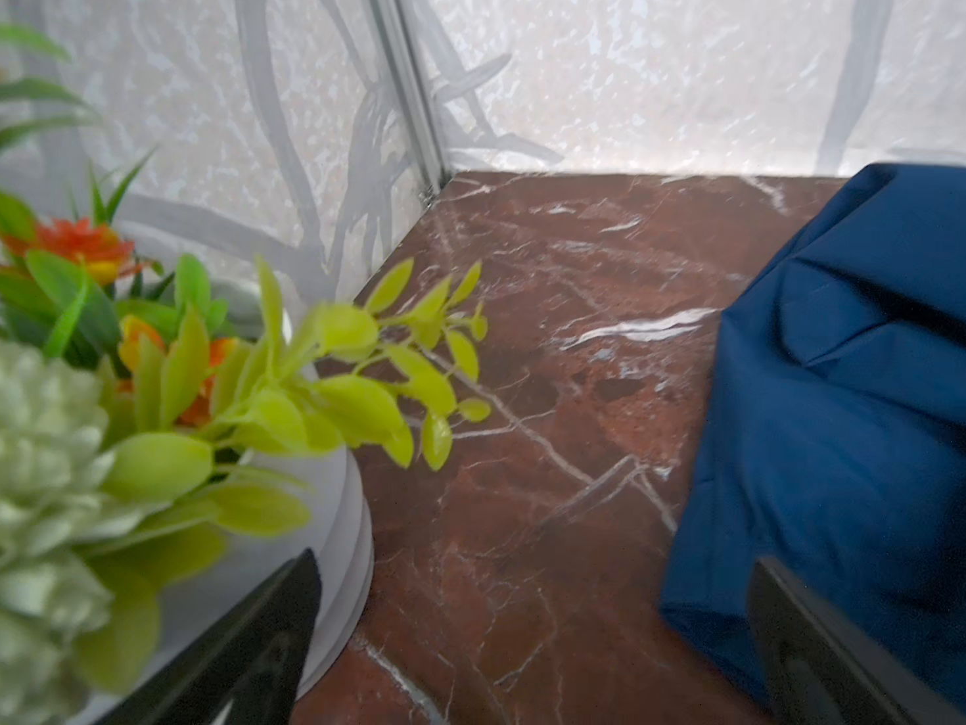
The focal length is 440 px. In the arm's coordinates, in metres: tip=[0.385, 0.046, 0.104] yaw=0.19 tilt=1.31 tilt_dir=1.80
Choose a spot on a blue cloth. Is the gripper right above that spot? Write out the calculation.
Blue cloth: pixel (935, 438)
Going straight down, the gripper lands at: (565, 695)
Gap right in the picture: about 0.160 m
Gap up in the picture: about 0.070 m
Picture right, in the arm's axes = (cos(yaw), sin(yaw)) = (cos(0.19), sin(0.19)) = (0.982, 0.189)
Picture up, in the arm's axes = (-sin(yaw), cos(yaw)) = (-0.189, 0.982)
Move = gap right * picture right + gap up * picture up = 0.160 * (0.982, 0.189) + 0.070 * (-0.189, 0.982) = (0.144, 0.099) m
Target = tip + move = (0.385, 0.046) + (0.144, 0.099) = (0.529, 0.145) m
Distance to move = sqrt(0.144^2 + 0.099^2) = 0.175 m
Lined up (within 0.02 m)? 0.175 >= 0.02, so no
